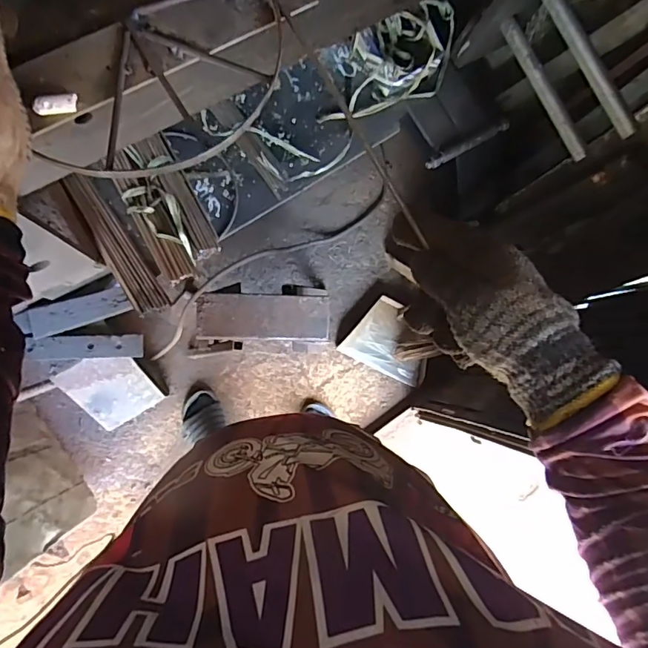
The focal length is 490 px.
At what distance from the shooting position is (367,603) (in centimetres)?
22.1

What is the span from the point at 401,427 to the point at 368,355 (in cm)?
21.4

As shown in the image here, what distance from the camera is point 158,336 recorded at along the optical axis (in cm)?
125.0

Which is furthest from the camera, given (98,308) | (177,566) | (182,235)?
(98,308)

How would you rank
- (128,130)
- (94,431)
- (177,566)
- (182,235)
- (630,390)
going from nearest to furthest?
(177,566) < (630,390) < (128,130) < (182,235) < (94,431)

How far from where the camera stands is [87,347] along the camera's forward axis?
1016 mm

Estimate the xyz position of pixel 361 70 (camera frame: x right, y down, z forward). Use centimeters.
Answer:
(7.6, -51.3, 98.5)

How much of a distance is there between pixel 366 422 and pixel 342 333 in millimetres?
252

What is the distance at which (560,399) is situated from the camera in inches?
12.26

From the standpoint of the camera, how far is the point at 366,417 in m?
1.319

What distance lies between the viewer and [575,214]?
0.941 m

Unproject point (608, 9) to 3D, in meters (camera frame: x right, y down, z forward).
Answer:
(0.557, -0.616, 0.952)

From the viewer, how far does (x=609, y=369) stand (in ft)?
1.016

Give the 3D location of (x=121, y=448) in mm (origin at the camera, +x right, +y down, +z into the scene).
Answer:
(-512, 315, 1231)

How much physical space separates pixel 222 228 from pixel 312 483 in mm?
711

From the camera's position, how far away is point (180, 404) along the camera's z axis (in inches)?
49.38

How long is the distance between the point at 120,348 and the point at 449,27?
947 millimetres

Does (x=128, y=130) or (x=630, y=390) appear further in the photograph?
(x=128, y=130)

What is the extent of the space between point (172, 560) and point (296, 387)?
1031 millimetres

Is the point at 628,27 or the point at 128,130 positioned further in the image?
the point at 628,27

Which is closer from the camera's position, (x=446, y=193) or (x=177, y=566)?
(x=177, y=566)

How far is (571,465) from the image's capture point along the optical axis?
325 millimetres

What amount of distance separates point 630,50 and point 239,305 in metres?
0.873
